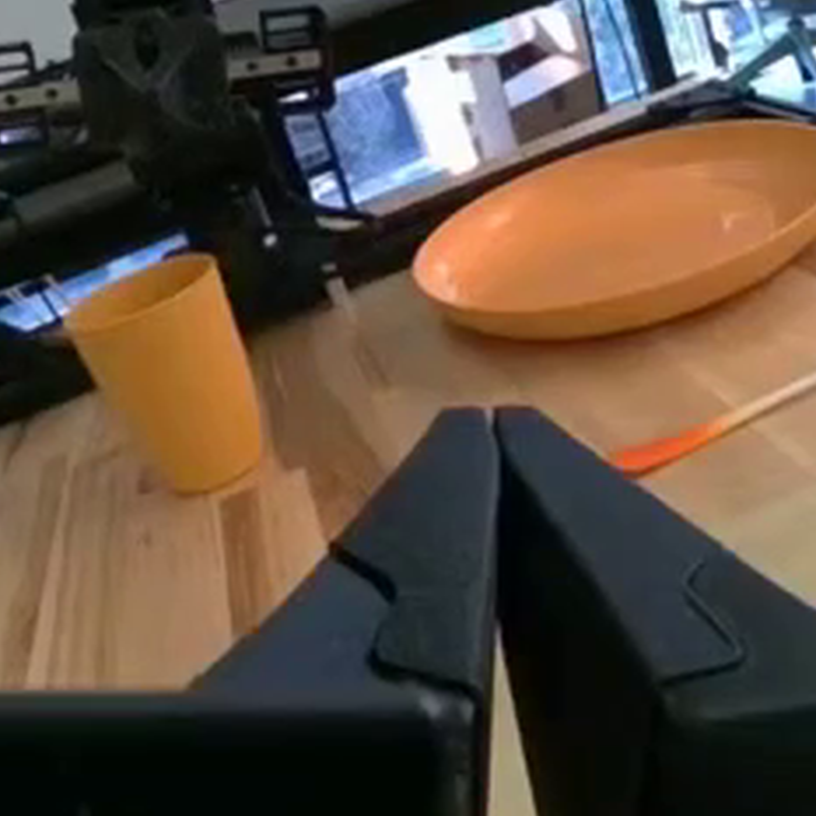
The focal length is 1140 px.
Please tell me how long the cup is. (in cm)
That's around 11.5 cm.
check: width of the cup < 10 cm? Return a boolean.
True
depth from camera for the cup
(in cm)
Estimated at 52.6 cm.
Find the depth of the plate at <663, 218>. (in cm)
Close to 69.2 cm.
